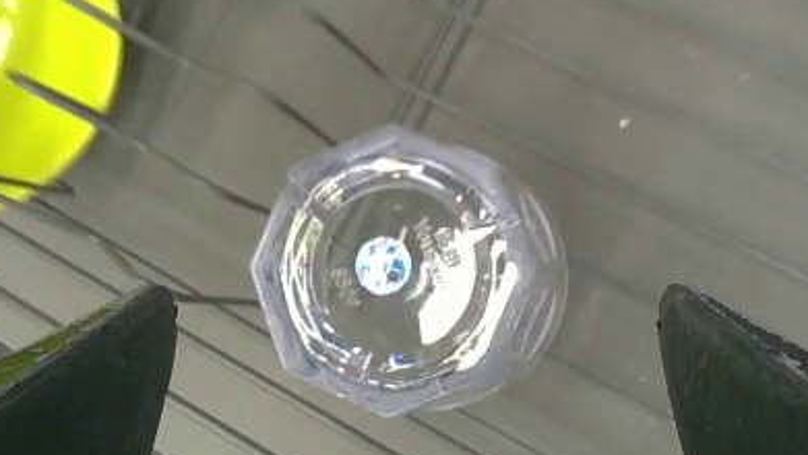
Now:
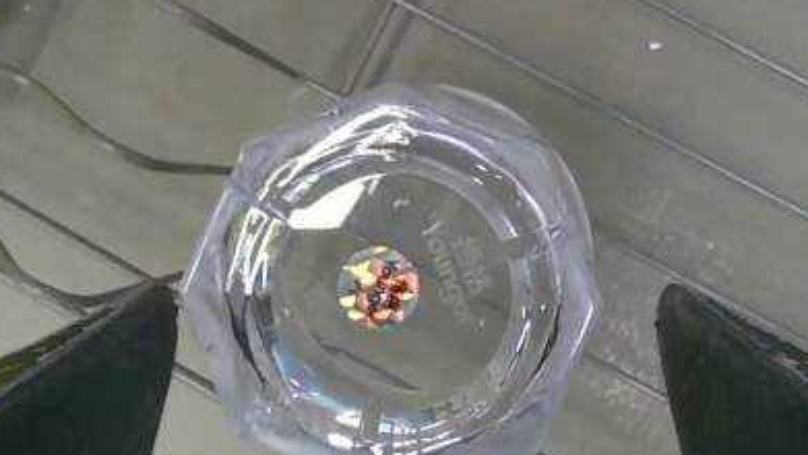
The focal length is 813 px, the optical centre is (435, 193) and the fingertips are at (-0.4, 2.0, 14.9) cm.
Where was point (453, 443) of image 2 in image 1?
[433, 378]
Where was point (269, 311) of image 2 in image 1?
[308, 283]
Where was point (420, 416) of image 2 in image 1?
[409, 357]
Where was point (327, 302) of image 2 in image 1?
[348, 277]
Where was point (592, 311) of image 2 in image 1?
[533, 279]
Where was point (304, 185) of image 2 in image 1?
[334, 196]
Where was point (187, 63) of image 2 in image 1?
[264, 134]
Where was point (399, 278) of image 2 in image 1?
[397, 258]
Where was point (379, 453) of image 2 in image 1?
[379, 384]
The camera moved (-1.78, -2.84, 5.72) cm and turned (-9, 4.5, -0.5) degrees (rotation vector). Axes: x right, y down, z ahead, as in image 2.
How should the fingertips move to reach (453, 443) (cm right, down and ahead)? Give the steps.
Match in image 1: (433, 378)
Lens distortion: small
Without the rotation = (433, 378) rotated by (9, -4.5, 0.5) degrees = (369, 247)
Parallax in y = 247 - 443 = -196 px
Pixels from centre = 247 - 193 = 54 px
Depth = (focal length · move down - pixels from centre · move ahead) / parallax = (813 · (-2.84) - 54 · 5.72) / (-196) = (-2308.92 - 308.88) / (-196) = -2617.8 / (-196) = 13.4 cm
Right of the camera = (x - centre x) · depth / focal length = (453 - 435) · 13.4 / 813 = 0.3 cm
Down from the camera = (y - centre y) · depth / focal length = (443 - 193) · 13.4 / 813 = 4.1 cm
From the fingertips = (right, down, depth) - fingertips = (0.3, 4.1, 13.4) - (-0.4, 2.0, 14.9) = (0.7, 2.1, -1.5) cm
Between the fingers? maybe
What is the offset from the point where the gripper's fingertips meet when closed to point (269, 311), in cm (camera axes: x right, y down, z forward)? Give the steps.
Match in image 1: (308, 283)
Lens distortion: small
Without the rotation = (308, 283) rotated by (9, -4.5, 0.5) degrees = (242, 154)
Parallax in y = 154 - 311 = -157 px
Pixels from centre = 154 - 193 = -39 px
Depth = (focal length · move down - pixels from centre · move ahead) / parallax = (813 · (-2.84) - (-39) · 5.72) / (-157) = (-2308.92 - (-223.08)) / (-157) = -2085.84 / (-157) = 13.3 cm
Right of the camera = (x - centre x) · depth / focal length = (269 - 435) · 13.3 / 813 = -2.7 cm
Down from the camera = (y - centre y) · depth / focal length = (311 - 193) · 13.3 / 813 = 1.9 cm
From the fingertips = (right, down, depth) - fingertips = (-2.7, 1.9, 13.3) - (-0.4, 2.0, 14.9) = (-2.3, -0.1, -1.6) cm
Between the fingers? maybe
